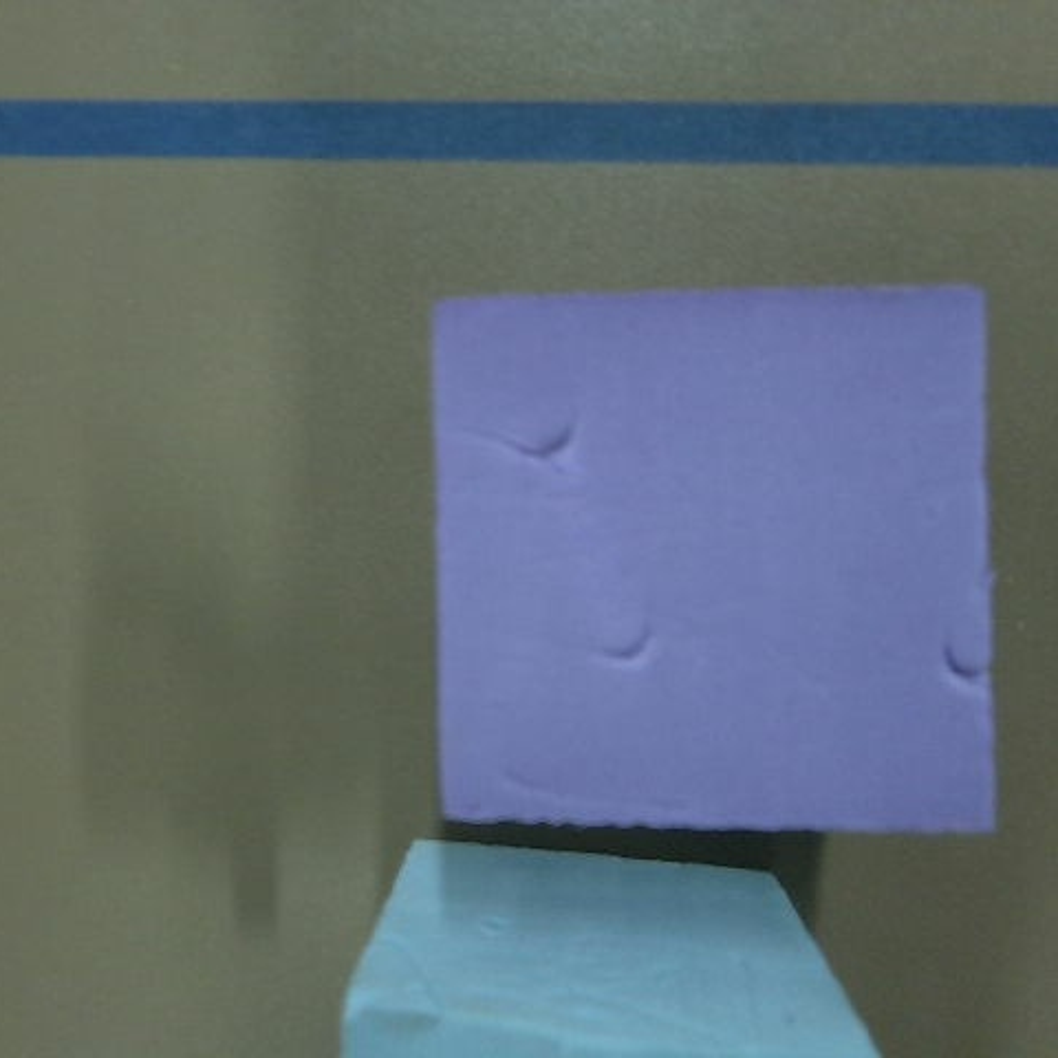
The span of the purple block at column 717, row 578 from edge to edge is 6.1 cm.
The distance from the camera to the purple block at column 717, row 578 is 11.5 cm.
